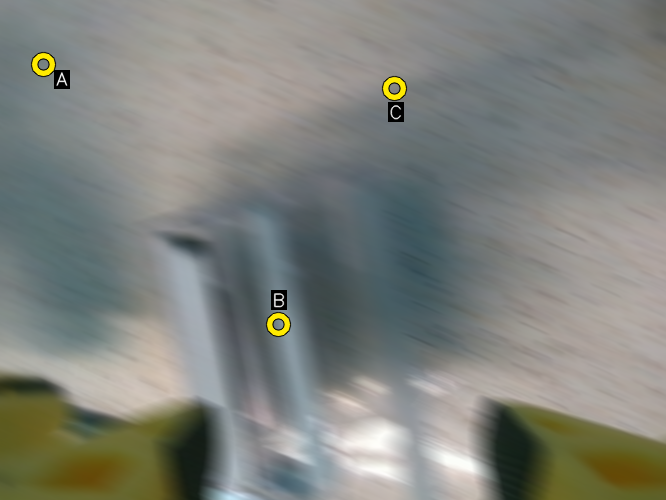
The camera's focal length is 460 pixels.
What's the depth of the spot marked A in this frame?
9.6 in
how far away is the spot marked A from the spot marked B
8.2 in
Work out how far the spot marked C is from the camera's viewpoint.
7.2 in
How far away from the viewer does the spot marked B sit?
5.7 in
